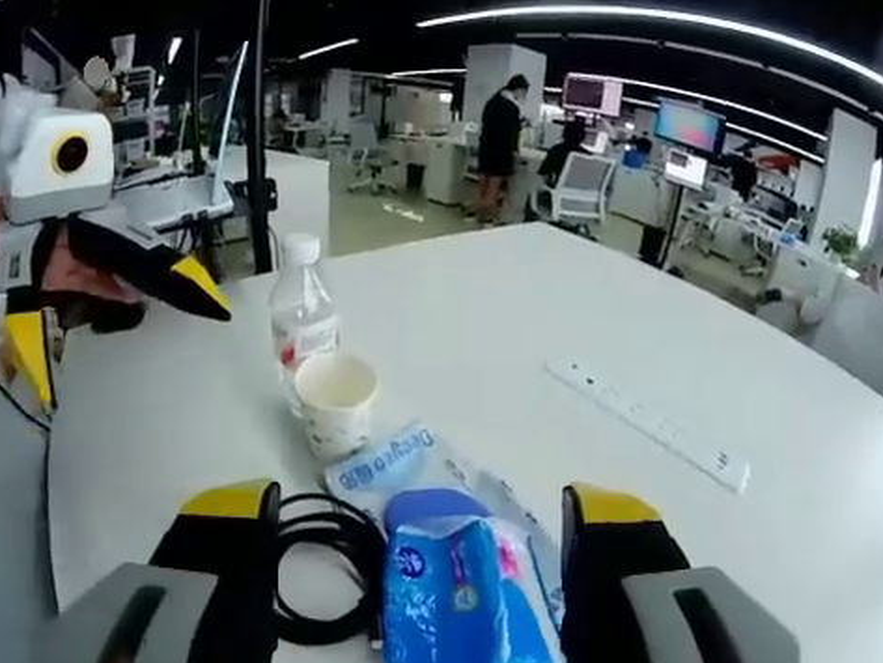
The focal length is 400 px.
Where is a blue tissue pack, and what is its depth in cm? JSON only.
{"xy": [469, 632], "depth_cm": 16.7}
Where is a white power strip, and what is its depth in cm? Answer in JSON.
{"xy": [727, 469], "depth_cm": 31.2}
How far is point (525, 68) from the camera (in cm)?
465.5
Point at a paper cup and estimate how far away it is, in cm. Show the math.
Position in the image: (333, 383)
Endpoints: (329, 353), (351, 450)
Size in pixels = √((351 - 329)² + (450 - 353)²) = 99 px
Real size ≈ 8.5 cm
Distance = focal length · real size / size in pixels = 400 · 8.5 / 99 = 34.3 cm
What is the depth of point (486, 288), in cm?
67.2
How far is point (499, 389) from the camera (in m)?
0.437
